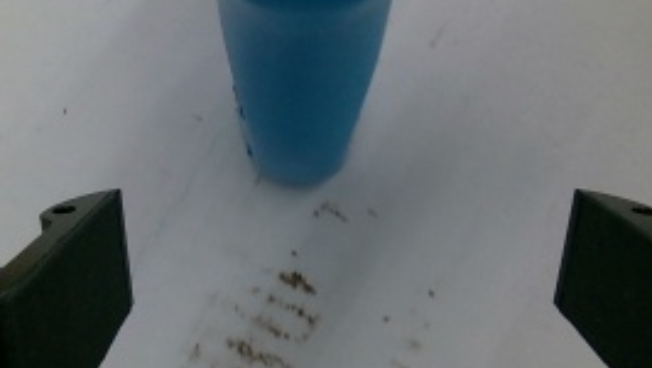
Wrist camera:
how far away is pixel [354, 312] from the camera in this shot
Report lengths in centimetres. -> 22.0 cm or so.
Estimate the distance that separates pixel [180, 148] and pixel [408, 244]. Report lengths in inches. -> Roughly 4.2 in.
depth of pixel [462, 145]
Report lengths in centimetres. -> Looks like 24.1 cm.
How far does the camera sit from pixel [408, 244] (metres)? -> Its depth is about 0.229 m.
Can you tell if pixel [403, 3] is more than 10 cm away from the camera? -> Yes.
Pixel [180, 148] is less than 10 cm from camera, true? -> No.
